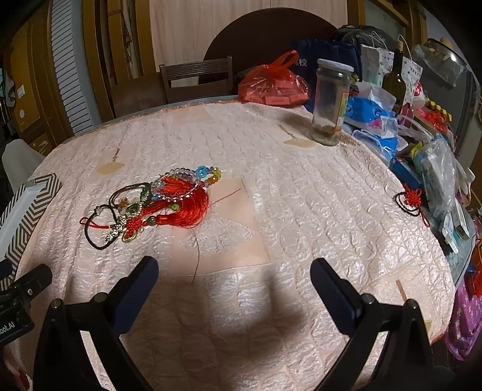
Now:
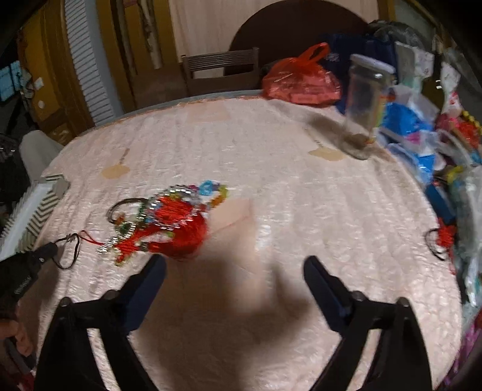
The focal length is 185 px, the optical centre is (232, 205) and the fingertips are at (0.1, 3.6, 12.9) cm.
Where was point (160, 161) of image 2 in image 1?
[153, 155]
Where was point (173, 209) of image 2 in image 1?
[177, 186]
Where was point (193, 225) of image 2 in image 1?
[196, 198]
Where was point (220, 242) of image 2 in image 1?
[220, 209]
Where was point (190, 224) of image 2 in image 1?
[194, 196]
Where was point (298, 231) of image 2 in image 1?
[284, 197]
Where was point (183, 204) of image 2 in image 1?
[185, 182]
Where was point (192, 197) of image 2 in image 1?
[191, 176]
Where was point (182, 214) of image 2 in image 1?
[186, 189]
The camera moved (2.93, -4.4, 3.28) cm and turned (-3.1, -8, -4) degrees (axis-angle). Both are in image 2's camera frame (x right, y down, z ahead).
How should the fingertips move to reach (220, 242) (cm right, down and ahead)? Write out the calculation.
Match in image 1: (220, 209)
Lens distortion: small
With the camera's turn undone = (220, 209) rotated by (3.1, 8, 4) degrees = (246, 199)
Parallax in y = 199 − 242 = -43 px
Pixels from centre = 199 − 205 = -6 px
Depth = (focal length × move down − pixels from centre × move ahead) ÷ parallax = (185 × (-4.4) − (-6) × 3.28) ÷ (-43) = (-814 − (-19.68)) ÷ (-43) = -794.32 ÷ (-43) = 18.5 cm
Right of the camera = (x − centre x) × depth ÷ focal length = (220 − 232) × 18.5 ÷ 185 = -1.2 cm
Down from the camera = (y − centre y) × depth ÷ focal length = (242 − 205) × 18.5 ÷ 185 = 3.7 cm
From the fingertips = (right, down, depth) − fingertips = (-1.2, 3.7, 18.5) − (0.1, 3.6, 12.9) = (-1.3, 0.1, 5.6) cm
Would the fingertips close on that exact spot? no
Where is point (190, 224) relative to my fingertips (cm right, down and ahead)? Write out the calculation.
Match in image 1: (194, 196)
Lens distortion: small
With the camera's turn undone = (194, 196) rotated by (3.1, 8, 4) degrees = (221, 184)
Parallax in y = 184 − 224 = -40 px
Pixels from centre = 184 − 205 = -21 px
Depth = (focal length × move down − pixels from centre × move ahead) ÷ parallax = (185 × (-4.4) − (-21) × 3.28) ÷ (-40) = (-814 − (-68.88)) ÷ (-40) = -745.12 ÷ (-40) = 18.6 cm
Right of the camera = (x − centre x) × depth ÷ focal length = (190 − 232) × 18.6 ÷ 185 = -4.2 cm
Down from the camera = (y − centre y) × depth ÷ focal length = (224 − 205) × 18.6 ÷ 185 = 1.9 cm
From the fingertips = (right, down, depth) − fingertips = (-4.2, 1.9, 18.6) − (0.1, 3.6, 12.9) = (-4.3, -1.7, 5.7) cm
Would the fingertips close on that exact spot? no
